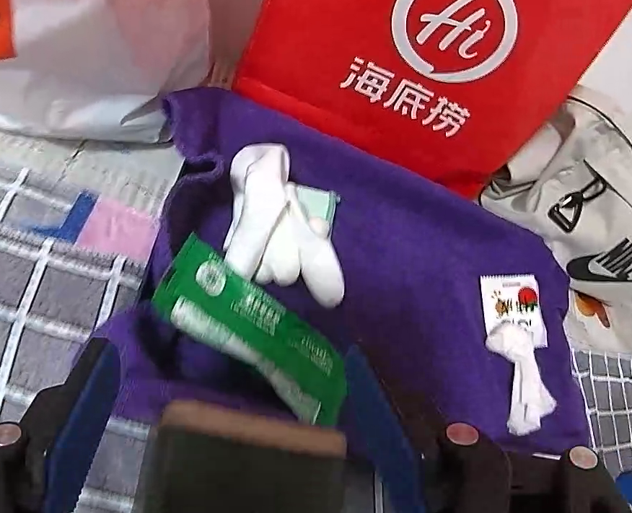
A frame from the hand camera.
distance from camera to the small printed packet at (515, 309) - 13.8 in
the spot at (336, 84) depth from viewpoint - 11.3 in
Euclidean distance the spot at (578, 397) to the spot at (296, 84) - 13.2 in
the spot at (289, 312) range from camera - 9.7 in
